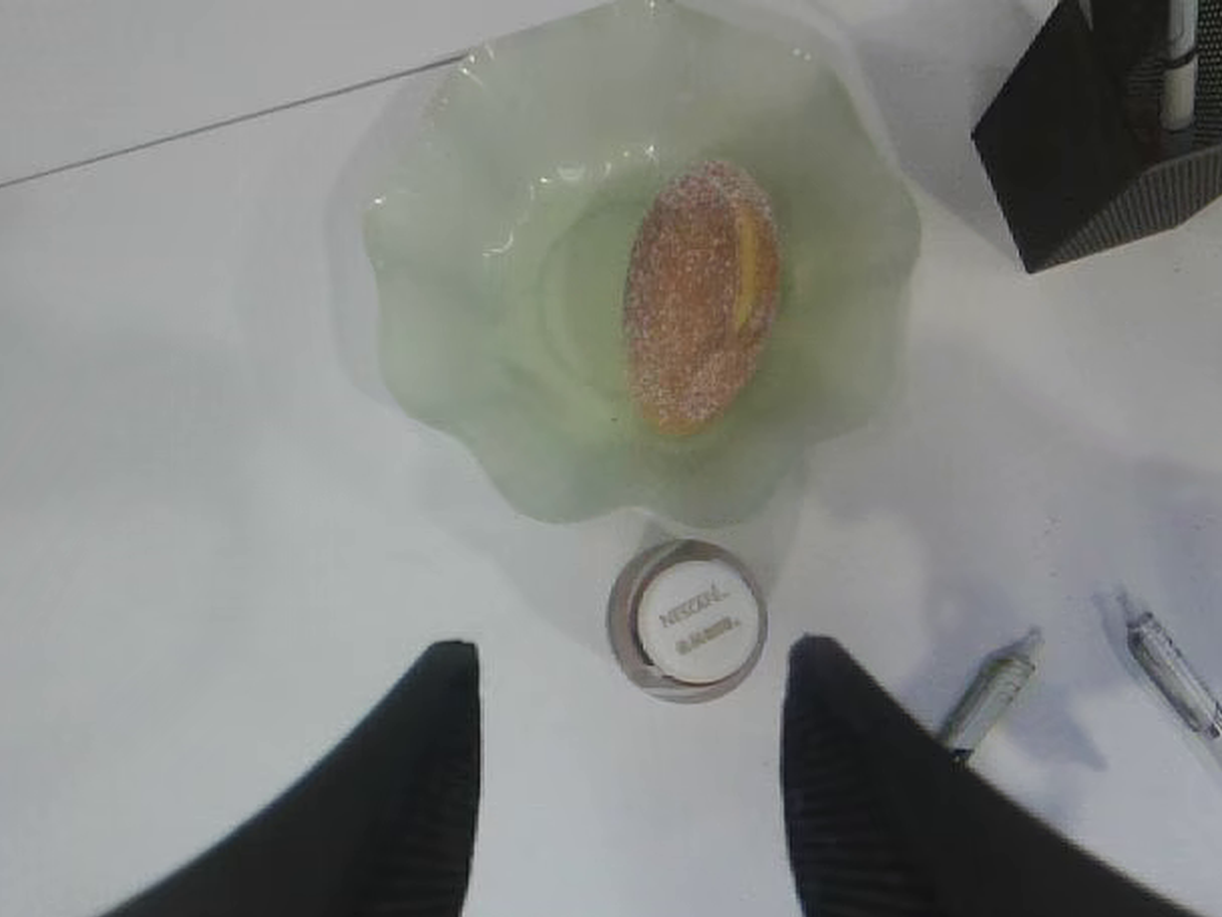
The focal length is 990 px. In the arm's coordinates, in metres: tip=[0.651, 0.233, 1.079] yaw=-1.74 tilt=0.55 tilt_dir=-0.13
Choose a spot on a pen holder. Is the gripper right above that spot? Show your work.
Pen holder: pixel (1086, 179)
Where the gripper would land: (635, 662)
Error right in the picture ≈ 0.169 m
Error up in the picture ≈ 0.176 m
Picture right, in the arm's axes = (cos(yaw), sin(yaw)) = (cos(-1.74), sin(-1.74)) = (-0.168, -0.986)
Picture up, in the arm's axes = (-sin(yaw), cos(yaw)) = (0.986, -0.168)
Move = error right × picture right + error up × picture up = 0.169 × (-0.168, -0.986) + 0.176 × (0.986, -0.168) = (0.145, -0.196) m
New position = tip + move = (0.651, 0.233) + (0.145, -0.196) = (0.796, 0.037) m
Distance to move = √(0.145² + (-0.196)²) = 0.244 m
Lined up (within 0.02 m)? 0.244 ≥ 0.02, so no
